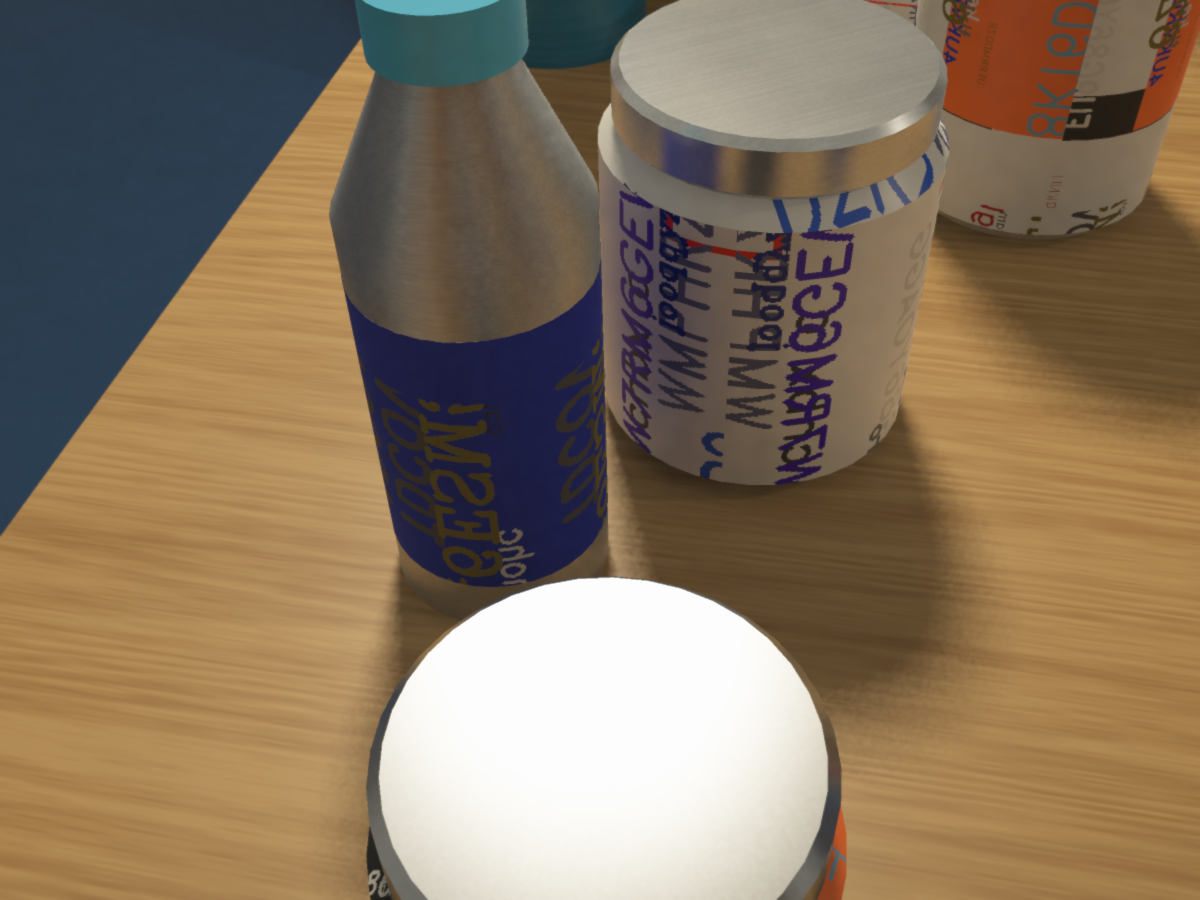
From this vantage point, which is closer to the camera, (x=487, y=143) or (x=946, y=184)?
(x=487, y=143)

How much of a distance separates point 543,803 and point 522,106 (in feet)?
0.420

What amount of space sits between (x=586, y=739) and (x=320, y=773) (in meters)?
0.129

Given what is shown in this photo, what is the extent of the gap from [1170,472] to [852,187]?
134 mm

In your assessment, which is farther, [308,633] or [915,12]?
[915,12]

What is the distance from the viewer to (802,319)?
290 mm

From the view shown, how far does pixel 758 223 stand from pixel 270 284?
7.66 inches

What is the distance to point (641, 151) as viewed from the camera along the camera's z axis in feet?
0.924

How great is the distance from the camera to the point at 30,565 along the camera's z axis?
32.2 centimetres

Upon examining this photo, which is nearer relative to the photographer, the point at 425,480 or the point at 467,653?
the point at 467,653

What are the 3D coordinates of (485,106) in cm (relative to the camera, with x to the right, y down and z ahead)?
(-2.0, -6.1, 22.3)

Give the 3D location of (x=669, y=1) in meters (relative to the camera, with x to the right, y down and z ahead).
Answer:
(0.030, -0.197, 0.547)

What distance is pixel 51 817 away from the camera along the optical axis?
10.66 inches

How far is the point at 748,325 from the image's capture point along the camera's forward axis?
29.2 centimetres

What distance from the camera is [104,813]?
0.889 ft

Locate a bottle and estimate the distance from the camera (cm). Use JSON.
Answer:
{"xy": [475, 305], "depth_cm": 23.6}

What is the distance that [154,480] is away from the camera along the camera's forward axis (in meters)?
0.343

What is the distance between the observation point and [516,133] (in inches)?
8.97
